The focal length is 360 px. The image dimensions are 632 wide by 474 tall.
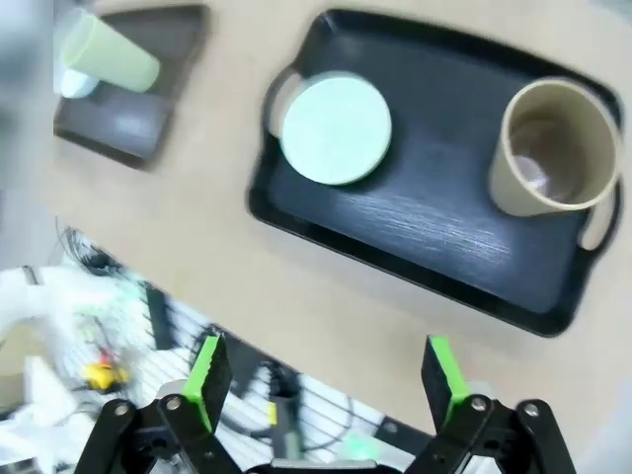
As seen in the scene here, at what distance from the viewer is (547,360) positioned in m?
0.324

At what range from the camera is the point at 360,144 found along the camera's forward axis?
34.7 cm

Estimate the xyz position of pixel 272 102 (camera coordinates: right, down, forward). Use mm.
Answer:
(-59, -187, 438)

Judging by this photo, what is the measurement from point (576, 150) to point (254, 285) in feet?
1.270

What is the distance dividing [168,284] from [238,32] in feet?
1.288

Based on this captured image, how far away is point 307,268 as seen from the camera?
0.423 metres

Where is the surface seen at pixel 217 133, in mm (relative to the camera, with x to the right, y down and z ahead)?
(-139, -156, 467)

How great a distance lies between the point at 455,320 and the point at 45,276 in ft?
2.598

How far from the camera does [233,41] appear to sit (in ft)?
1.510

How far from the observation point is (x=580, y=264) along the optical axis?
305 millimetres

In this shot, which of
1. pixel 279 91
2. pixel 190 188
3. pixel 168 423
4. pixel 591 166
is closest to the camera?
pixel 168 423

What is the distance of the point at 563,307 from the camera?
0.310 metres

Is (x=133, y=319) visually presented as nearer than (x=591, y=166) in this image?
No

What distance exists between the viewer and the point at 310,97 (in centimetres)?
36.0

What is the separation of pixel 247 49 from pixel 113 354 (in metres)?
0.730

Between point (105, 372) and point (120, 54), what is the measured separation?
65.9 centimetres

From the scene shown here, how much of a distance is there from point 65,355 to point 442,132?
1081mm

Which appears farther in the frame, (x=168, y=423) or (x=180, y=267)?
(x=180, y=267)

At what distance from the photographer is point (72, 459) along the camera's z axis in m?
0.762

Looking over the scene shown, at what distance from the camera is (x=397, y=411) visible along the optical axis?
0.382 meters

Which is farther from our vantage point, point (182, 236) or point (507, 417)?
point (182, 236)

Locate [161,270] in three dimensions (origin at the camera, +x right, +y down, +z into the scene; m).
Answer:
(-0.235, 0.036, 0.503)

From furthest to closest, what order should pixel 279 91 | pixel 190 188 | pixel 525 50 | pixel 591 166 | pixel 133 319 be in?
1. pixel 133 319
2. pixel 190 188
3. pixel 279 91
4. pixel 525 50
5. pixel 591 166
